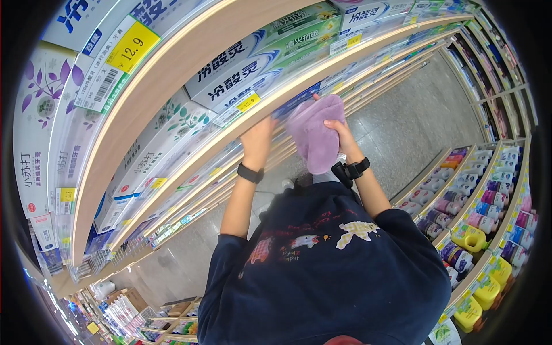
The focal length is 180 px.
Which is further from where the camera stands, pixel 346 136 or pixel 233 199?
pixel 233 199

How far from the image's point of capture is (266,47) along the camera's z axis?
169 millimetres

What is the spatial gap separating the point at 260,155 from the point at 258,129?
0.180ft

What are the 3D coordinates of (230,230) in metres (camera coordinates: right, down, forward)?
(-0.099, 0.136, 0.375)

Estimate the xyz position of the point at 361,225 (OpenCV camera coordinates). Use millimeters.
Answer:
(141, 90, 251)

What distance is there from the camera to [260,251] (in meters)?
0.27

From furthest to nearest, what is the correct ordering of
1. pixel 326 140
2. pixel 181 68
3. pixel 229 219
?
pixel 229 219 → pixel 326 140 → pixel 181 68

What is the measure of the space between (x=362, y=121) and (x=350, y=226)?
1346 millimetres

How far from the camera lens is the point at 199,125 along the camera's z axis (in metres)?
0.24

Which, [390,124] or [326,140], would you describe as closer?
[326,140]

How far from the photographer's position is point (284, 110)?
396 mm

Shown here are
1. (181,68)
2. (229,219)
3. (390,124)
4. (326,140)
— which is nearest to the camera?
(181,68)

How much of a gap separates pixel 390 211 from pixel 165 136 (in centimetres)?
45.5

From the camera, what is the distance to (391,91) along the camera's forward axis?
133.7cm

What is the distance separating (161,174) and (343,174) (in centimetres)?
41.4

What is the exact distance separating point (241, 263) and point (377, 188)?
1.096 ft

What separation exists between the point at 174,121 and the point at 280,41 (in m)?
0.16

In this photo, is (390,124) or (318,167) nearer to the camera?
(318,167)

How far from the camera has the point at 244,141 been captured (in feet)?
1.23

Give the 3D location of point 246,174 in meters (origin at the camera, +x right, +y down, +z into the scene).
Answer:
(-0.060, 0.008, 0.373)

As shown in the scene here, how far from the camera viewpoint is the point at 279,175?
150.4cm

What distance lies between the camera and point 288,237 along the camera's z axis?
0.28 meters

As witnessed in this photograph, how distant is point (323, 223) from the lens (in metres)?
0.29
